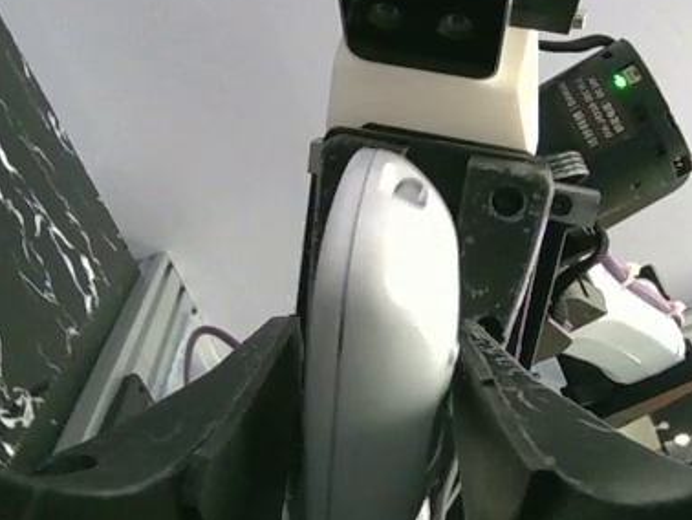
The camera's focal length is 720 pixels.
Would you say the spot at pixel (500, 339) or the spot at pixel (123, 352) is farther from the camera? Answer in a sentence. The spot at pixel (123, 352) sits farther back.
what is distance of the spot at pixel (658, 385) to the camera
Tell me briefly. Somewhere near 500 mm.
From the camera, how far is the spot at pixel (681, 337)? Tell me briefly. Around 480 mm.
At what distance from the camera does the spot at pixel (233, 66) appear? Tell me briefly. About 688 mm from the camera.
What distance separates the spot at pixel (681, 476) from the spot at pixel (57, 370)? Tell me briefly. roughly 491 mm
